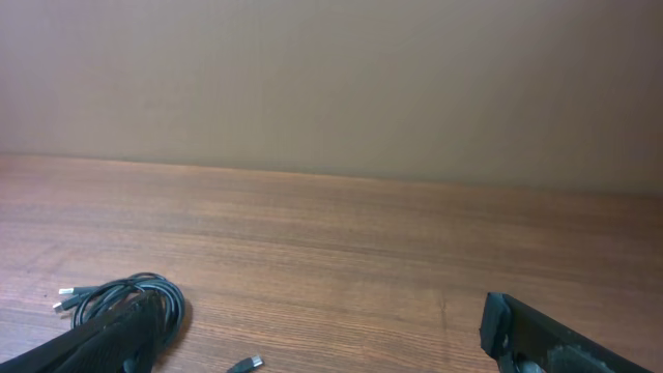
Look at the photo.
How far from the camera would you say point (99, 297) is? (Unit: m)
approx. 0.328 m
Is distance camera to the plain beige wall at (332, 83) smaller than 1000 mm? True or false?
true
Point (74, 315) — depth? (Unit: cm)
approx. 31.6 cm
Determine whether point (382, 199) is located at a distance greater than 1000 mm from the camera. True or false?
false
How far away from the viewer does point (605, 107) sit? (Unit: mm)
approx. 532 mm
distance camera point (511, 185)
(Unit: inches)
approx. 23.8 in
